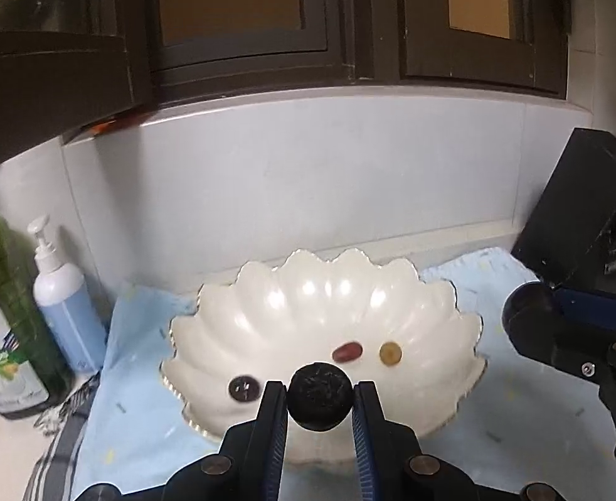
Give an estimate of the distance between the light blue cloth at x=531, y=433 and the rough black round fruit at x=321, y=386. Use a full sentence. The distance separating the light blue cloth at x=531, y=433 and the rough black round fruit at x=321, y=386 is roughly 27.3 centimeters.
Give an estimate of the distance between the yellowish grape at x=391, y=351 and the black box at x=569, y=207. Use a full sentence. The distance separating the yellowish grape at x=391, y=351 and the black box at x=569, y=207 is roughly 30.7 centimeters.
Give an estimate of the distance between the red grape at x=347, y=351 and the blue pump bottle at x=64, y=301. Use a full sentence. The distance separating the red grape at x=347, y=351 and the blue pump bottle at x=64, y=301 is roughly 29.2 centimeters.
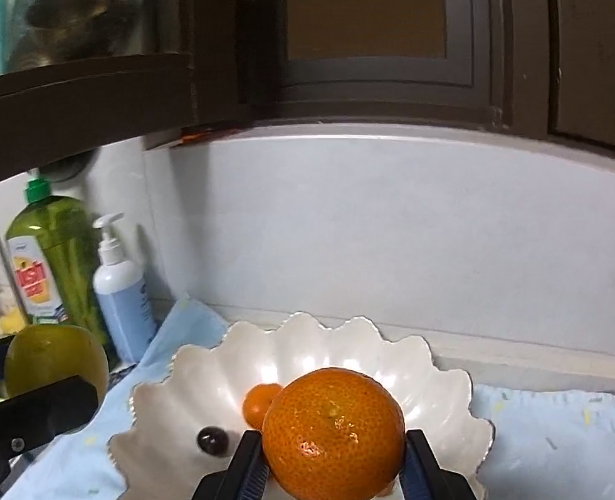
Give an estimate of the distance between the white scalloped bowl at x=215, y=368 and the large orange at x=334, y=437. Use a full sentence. The distance separating the white scalloped bowl at x=215, y=368 and the large orange at x=334, y=437 is roughly 28.4 centimeters.
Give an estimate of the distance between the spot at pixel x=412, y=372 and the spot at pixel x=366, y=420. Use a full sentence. The distance separating the spot at pixel x=412, y=372 and the spot at pixel x=366, y=420 is roughly 24.7 centimeters.
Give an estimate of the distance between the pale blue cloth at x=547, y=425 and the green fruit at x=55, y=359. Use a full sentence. The distance separating the pale blue cloth at x=547, y=425 and the green fruit at x=55, y=359 is roughly 38.1 centimeters.
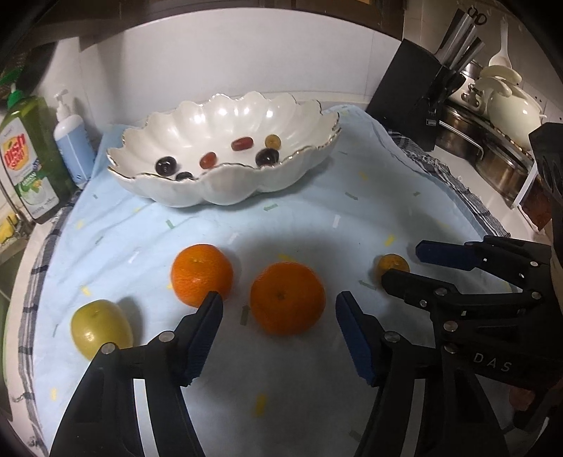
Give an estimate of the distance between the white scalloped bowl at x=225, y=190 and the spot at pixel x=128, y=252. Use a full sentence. The distance separating the white scalloped bowl at x=225, y=190 and the spot at pixel x=128, y=252 is roughly 11.5 centimeters.
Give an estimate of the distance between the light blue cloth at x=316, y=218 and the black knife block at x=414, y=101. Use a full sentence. The distance separating the light blue cloth at x=316, y=218 and the black knife block at x=414, y=101 is roughly 33.9 centimeters.
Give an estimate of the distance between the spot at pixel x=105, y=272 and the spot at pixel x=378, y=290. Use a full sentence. The distance separating the spot at pixel x=105, y=272 and the spot at pixel x=378, y=290 is roughly 24.1 centimeters.
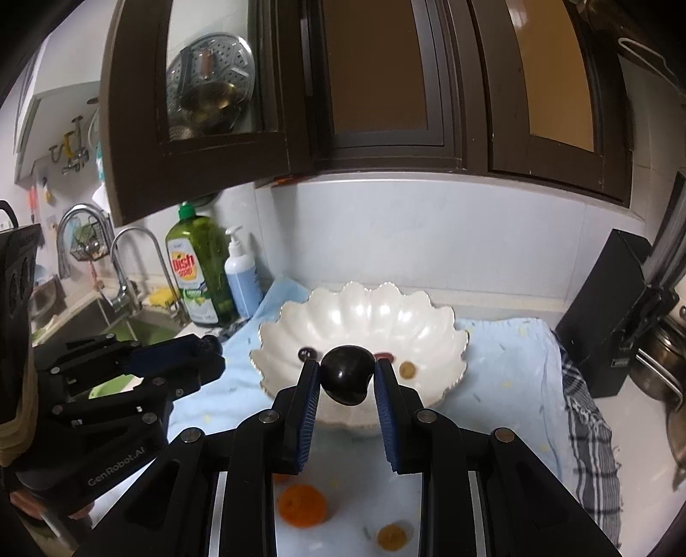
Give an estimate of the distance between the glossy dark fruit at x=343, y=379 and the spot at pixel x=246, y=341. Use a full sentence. The distance separating the glossy dark fruit at x=343, y=379 and the spot at pixel x=246, y=341 is roughly 38.2 centimeters.
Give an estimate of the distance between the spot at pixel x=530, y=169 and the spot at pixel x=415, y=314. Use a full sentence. The distance separating the spot at pixel x=530, y=169 and the spot at pixel x=415, y=314 is roughly 33.9 centimeters.
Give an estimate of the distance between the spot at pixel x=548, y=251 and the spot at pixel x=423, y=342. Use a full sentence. The distance separating the spot at pixel x=548, y=251 and the spot at pixel x=423, y=342 is roughly 27.2 centimeters.
